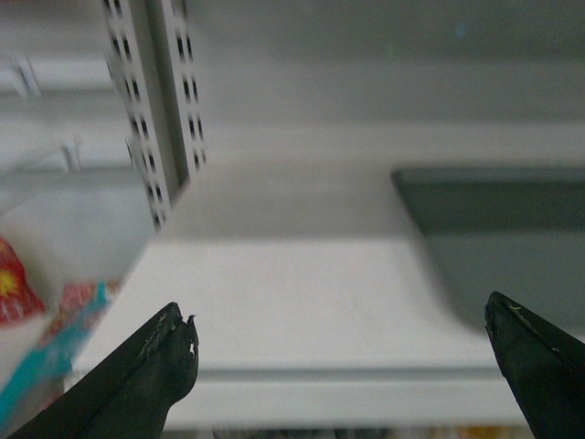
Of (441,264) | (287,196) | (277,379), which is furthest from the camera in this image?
(287,196)

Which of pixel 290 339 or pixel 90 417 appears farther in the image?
pixel 290 339

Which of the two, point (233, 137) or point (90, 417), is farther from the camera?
point (233, 137)

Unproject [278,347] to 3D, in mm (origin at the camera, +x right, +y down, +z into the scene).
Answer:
(-13, 78, 233)

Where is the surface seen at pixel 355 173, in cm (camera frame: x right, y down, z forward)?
(7.2, -6.6, 47.1)

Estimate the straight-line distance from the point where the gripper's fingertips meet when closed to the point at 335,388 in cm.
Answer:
13.5

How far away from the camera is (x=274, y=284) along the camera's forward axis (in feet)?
0.938

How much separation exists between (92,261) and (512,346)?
64.4cm

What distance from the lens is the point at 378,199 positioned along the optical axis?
0.405 m

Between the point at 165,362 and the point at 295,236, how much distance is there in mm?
265

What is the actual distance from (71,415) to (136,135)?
0.511m

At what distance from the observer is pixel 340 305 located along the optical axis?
26.3cm

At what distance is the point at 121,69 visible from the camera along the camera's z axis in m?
0.465

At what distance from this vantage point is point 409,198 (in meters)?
0.395

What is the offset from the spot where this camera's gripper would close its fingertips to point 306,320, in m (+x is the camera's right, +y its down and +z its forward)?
(-0.003, 0.043, 0.152)

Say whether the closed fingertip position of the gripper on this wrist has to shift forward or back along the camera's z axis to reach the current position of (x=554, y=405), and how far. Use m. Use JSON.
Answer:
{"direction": "back", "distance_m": 0.024}

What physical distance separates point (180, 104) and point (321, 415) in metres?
0.420

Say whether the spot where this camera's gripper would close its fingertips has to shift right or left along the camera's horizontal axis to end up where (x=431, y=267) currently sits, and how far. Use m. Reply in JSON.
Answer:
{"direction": "right", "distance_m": 0.100}

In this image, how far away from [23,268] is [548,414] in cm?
67.3

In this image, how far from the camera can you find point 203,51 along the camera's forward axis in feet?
1.500

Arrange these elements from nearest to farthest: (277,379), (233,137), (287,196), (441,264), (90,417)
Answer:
1. (90,417)
2. (277,379)
3. (441,264)
4. (287,196)
5. (233,137)

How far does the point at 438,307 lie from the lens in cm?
25.8

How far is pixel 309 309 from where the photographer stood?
26.1cm

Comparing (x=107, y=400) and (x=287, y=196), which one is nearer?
(x=107, y=400)

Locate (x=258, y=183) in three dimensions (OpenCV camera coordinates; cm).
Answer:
(-4.9, -5.1, 45.2)

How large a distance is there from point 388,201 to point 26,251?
0.561m

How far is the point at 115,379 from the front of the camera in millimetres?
69
